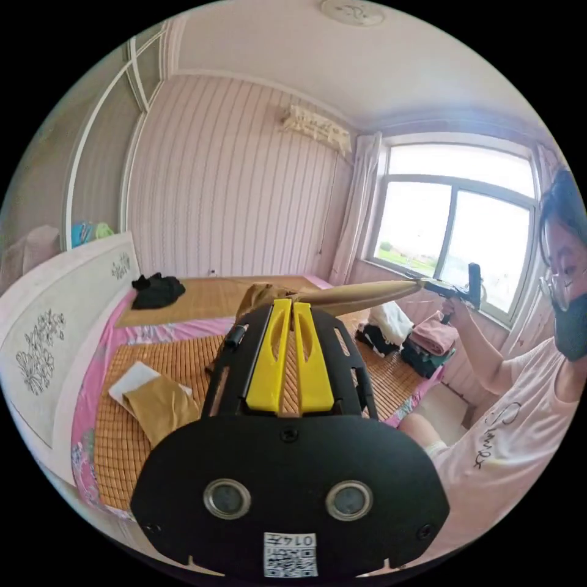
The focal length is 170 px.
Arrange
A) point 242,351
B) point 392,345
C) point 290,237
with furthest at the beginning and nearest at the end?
point 290,237, point 392,345, point 242,351

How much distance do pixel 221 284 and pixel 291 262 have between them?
897 millimetres

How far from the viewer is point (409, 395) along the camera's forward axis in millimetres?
803

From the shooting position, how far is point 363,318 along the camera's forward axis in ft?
4.56

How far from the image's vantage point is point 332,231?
215.6cm

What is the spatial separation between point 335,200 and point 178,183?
1791 millimetres

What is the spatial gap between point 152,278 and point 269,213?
1314 millimetres

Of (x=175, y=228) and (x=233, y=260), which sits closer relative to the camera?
(x=175, y=228)

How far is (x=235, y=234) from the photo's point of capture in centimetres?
165.6

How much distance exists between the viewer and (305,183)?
169.3cm

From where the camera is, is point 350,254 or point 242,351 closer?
point 242,351

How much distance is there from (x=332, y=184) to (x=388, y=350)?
6.398 ft

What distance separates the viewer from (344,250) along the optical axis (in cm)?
216.6

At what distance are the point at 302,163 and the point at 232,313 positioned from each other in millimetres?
1733

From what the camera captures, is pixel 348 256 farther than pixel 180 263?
Yes

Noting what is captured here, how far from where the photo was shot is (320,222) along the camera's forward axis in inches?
79.38

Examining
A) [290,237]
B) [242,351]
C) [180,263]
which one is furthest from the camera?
[290,237]

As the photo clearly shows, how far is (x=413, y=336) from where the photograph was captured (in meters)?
1.02

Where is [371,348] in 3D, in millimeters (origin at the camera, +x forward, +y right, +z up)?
(1204, 568, -371)

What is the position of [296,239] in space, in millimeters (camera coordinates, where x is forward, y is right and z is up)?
(1999, 2, 712)

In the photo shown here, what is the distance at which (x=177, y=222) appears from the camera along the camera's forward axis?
1326 mm

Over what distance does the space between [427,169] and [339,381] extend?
2.46 metres

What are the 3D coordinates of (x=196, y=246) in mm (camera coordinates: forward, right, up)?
(1532, -1019, 534)
